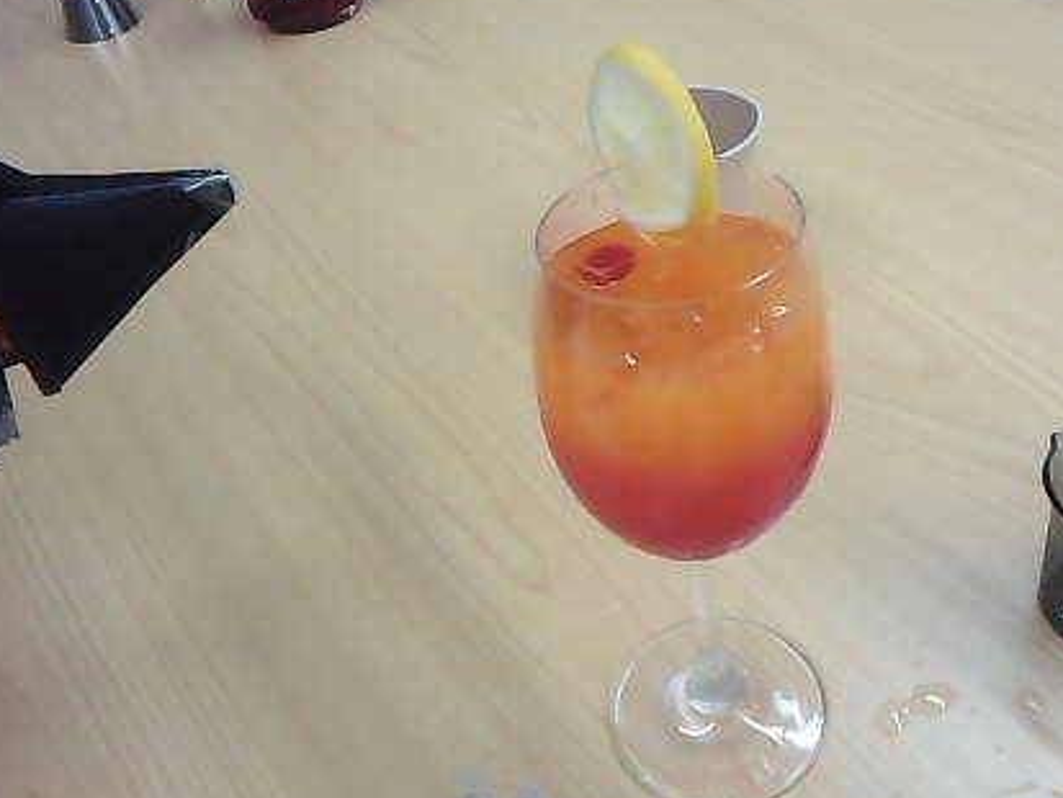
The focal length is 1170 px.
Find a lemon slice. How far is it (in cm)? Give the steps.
Location: (647, 127)
Edge pixels: (616, 44), (684, 224)
Size in the image = √((684 - 616)² + (224 - 44)²) = 192 px
True size ≈ 4.8 cm
Distance = focal length · true size / size in the image = 1170 · 4.8 / 192 = 29.2 cm
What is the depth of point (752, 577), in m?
0.447
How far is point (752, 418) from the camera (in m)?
0.271
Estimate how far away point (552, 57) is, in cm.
81.4
